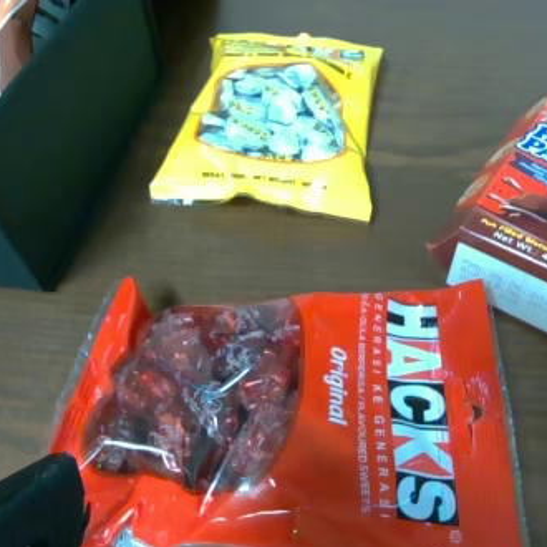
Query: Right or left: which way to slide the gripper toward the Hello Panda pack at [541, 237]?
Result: For alignment with the Hello Panda pack at [541, 237], the direction of travel is right.
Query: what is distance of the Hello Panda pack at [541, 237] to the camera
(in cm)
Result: The camera depth at the Hello Panda pack at [541, 237] is 22.0 cm.
